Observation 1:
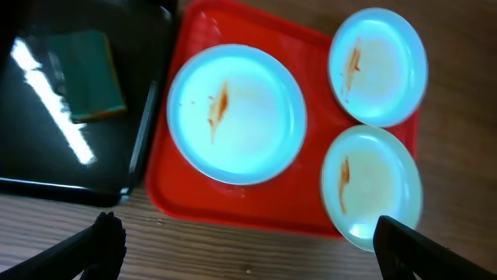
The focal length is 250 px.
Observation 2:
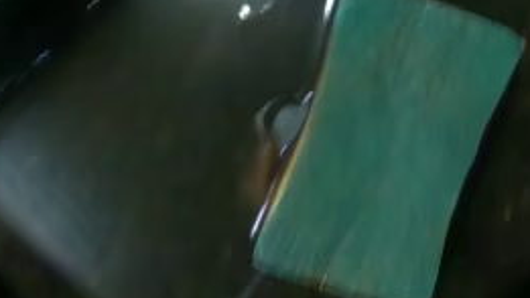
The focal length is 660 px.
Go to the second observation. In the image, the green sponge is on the right.
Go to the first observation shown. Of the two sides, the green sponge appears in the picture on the left.
